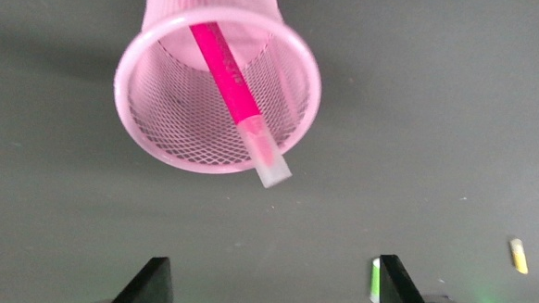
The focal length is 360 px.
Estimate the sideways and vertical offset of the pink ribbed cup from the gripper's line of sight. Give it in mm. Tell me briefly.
Roughly 59 millimeters to the left and 78 millimeters up.
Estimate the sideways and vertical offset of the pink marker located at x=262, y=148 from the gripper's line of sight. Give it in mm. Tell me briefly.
Roughly 7 millimeters to the left and 59 millimeters up.
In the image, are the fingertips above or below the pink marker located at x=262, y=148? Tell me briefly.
In the image, the fingertips are below the pink marker located at x=262, y=148.
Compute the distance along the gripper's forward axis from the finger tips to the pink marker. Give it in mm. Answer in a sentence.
The pink marker is 15 millimeters ahead.
